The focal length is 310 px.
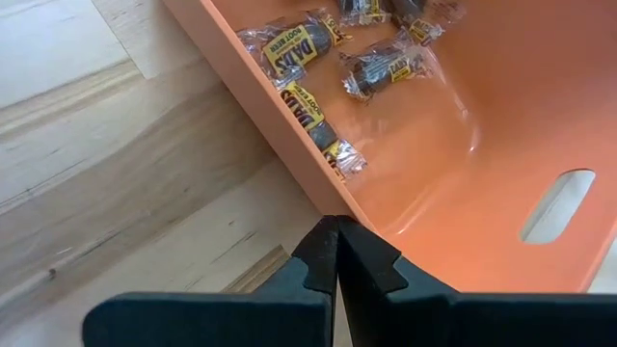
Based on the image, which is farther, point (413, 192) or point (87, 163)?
point (413, 192)

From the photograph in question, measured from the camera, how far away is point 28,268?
10.8cm

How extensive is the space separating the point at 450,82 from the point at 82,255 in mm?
211

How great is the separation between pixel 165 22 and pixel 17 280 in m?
0.115

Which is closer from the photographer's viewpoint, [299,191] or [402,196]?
[299,191]

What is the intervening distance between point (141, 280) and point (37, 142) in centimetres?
6.4

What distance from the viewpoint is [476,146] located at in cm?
19.8

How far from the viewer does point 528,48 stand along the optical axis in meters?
0.177

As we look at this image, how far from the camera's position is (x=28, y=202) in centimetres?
11.1

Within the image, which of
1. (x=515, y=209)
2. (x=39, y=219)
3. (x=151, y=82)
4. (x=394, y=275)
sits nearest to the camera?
(x=394, y=275)

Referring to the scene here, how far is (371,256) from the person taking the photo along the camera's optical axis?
0.074 metres

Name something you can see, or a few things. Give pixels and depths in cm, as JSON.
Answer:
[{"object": "tiny dark brownish candies", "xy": [300, 53], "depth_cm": 15.2}]

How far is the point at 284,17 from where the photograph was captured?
158 millimetres

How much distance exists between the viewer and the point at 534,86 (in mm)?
183

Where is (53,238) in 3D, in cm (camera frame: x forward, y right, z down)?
(11.2, -9.3, 2.3)

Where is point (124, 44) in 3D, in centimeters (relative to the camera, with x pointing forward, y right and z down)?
(13.0, -7.8, -5.5)

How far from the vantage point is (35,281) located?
0.356 ft

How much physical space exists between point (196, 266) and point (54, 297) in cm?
4.8
